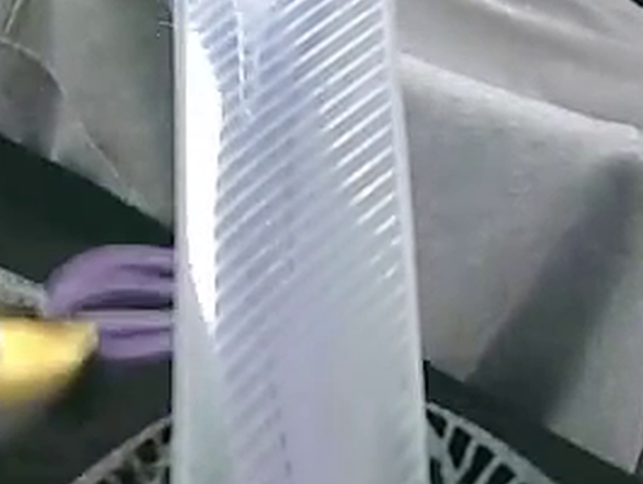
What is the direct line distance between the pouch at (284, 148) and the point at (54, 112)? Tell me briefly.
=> Roughly 56.8 cm.
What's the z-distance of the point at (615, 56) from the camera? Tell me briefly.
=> The depth is 62.2 cm.
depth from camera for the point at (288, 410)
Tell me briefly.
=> Somewhere near 11.0 cm.
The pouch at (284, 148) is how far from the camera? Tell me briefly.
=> The pouch at (284, 148) sits about 12.0 cm away.
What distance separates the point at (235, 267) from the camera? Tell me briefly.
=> 11.6 cm, roughly.
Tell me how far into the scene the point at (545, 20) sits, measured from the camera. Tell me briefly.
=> About 62.3 cm.
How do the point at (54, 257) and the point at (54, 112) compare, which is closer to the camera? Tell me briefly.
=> The point at (54, 257) is nearer the lens.
